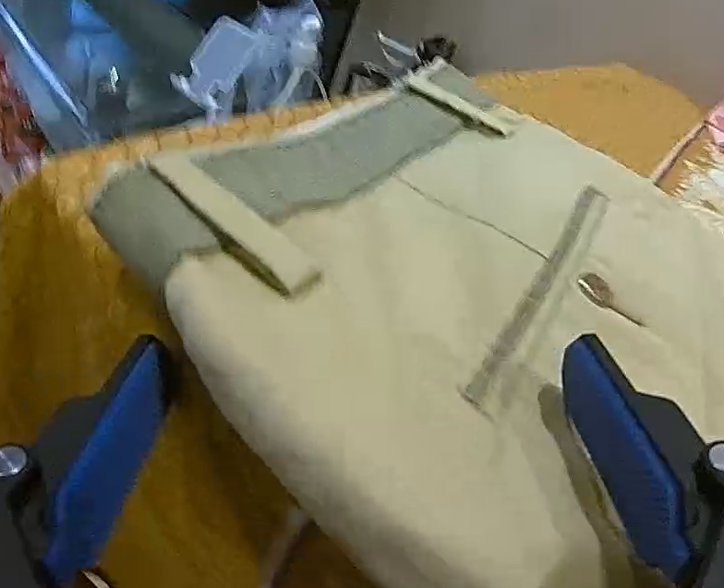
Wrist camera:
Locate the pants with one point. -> column 468, row 380
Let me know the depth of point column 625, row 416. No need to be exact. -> 9 cm
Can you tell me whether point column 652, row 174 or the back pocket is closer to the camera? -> the back pocket
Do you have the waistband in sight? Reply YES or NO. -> YES
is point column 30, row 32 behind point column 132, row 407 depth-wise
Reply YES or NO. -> YES
